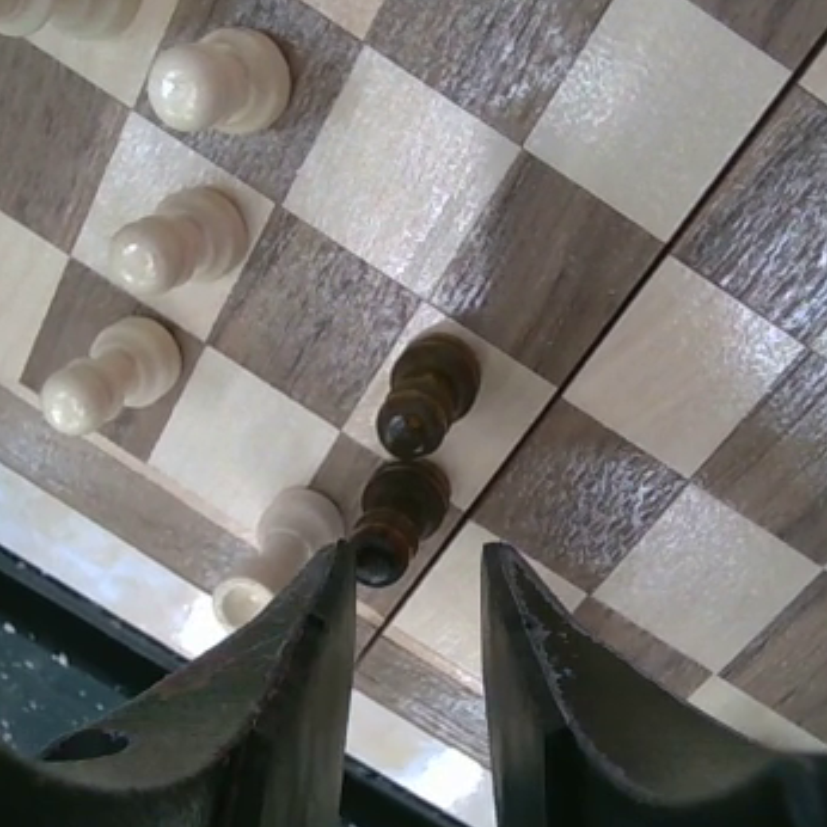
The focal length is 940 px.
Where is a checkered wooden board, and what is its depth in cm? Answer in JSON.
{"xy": [737, 144], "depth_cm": 14.3}
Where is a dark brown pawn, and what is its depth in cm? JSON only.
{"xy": [433, 383], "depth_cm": 15.1}
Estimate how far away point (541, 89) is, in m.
0.145
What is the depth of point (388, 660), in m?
0.197
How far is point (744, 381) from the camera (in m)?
0.158
